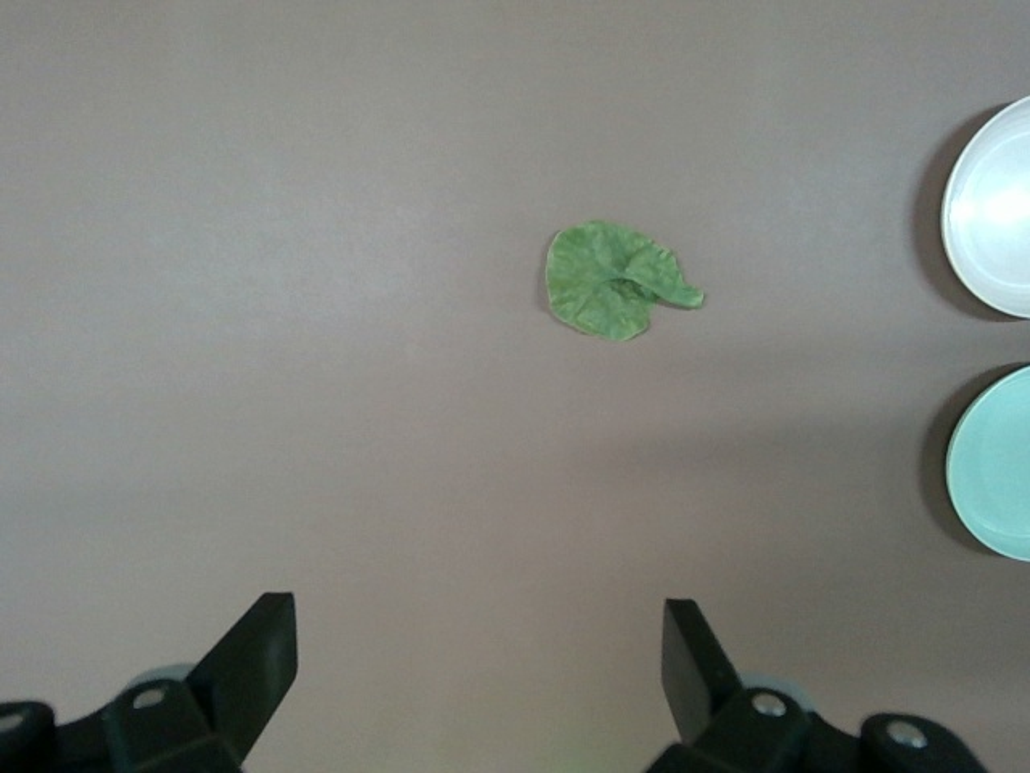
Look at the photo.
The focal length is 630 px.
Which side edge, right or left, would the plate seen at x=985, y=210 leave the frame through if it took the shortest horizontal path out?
right
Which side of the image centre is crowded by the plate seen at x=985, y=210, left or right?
right
